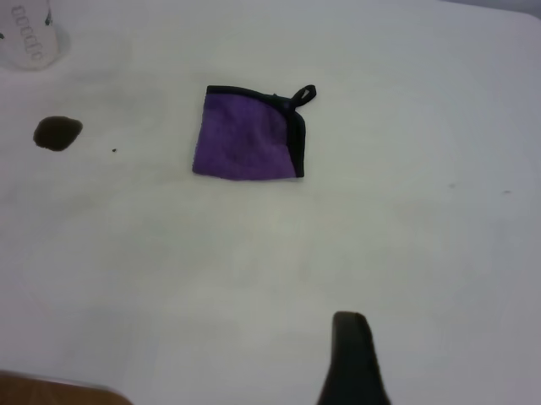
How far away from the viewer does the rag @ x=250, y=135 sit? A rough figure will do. about 572mm
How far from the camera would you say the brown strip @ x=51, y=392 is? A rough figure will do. about 439mm
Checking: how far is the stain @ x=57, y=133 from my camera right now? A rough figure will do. about 580mm
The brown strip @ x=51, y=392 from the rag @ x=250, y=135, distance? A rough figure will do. about 318mm
